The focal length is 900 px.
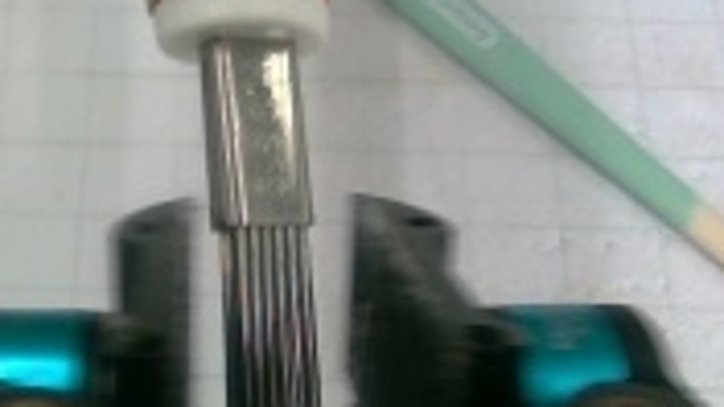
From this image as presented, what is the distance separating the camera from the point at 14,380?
7.3 cm

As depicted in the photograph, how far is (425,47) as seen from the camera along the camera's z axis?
0.246 metres

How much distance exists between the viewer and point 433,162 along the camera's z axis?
234 mm

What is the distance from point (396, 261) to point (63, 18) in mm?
175

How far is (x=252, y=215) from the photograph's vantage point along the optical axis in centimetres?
8.4

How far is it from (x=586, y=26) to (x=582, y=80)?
0.016 meters

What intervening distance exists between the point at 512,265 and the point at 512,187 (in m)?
0.021

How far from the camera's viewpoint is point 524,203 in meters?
0.233

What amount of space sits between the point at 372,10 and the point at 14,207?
10.9cm

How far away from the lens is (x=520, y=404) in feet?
0.258

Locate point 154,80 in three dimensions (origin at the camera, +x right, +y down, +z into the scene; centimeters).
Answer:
(-5.5, -3.3, 23.1)

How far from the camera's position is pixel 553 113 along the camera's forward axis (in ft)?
0.781

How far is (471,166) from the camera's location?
0.235 metres

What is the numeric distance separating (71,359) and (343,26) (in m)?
0.182

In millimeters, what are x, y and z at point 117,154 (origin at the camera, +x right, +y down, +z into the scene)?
(-62, -13, 222)

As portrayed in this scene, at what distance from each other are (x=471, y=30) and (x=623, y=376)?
6.81 inches

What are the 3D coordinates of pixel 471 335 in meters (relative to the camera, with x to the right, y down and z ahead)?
(0.009, 0.011, 0.080)

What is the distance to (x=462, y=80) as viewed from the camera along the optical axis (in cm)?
24.4
